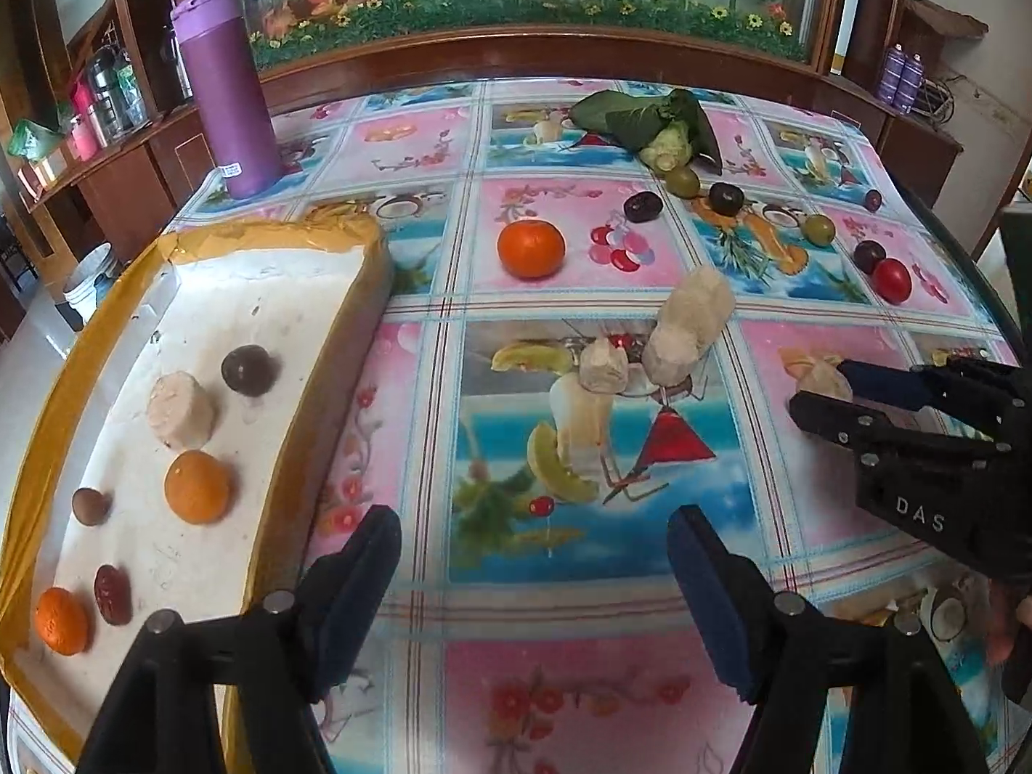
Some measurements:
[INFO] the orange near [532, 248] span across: 0.035 m
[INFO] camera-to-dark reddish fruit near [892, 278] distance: 0.225 m
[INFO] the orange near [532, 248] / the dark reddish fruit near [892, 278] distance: 0.247 m
